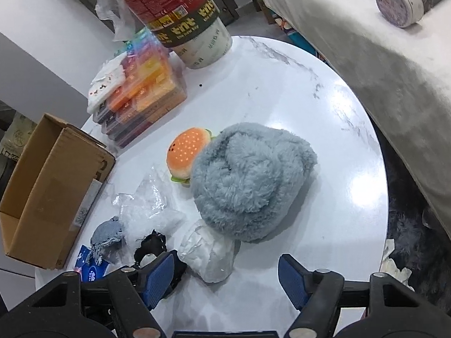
width of the grey plush? A rough figure will do. Tell me briefly.
Answer:
8 cm, roughly.
Camera-to-bed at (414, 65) range? A rough figure will do. Tell me briefly.
Answer:
It's 46 cm away.
Tell me the distance from the viewpoint to the grey plush. A rough figure will do. Tell me briefly.
Answer:
Depth: 17 cm.
